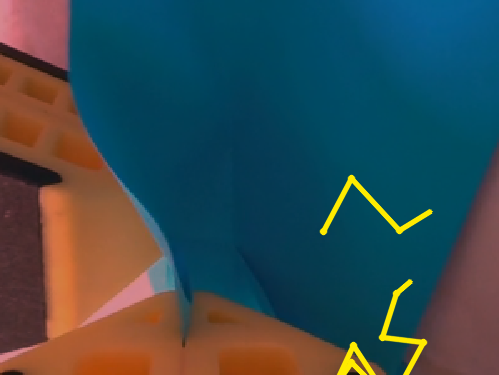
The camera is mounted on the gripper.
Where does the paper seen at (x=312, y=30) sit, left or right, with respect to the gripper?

right

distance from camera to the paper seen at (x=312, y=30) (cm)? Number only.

8.7

